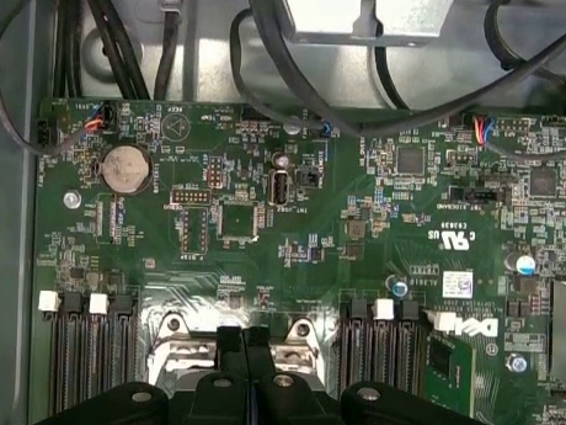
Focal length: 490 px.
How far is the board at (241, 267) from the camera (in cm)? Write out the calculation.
True span ≈ 22.5 cm
Opposite edges: (35, 258), (552, 281)
Span in pixels = √((552 − 35)² + (281 − 258)²) = 518 px
Depth = focal length × true span ÷ span in pixels = 490 × 22.5 ÷ 518 = 21.3 cm
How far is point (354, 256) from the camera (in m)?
0.21
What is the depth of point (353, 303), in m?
0.19
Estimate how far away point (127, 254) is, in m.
0.21
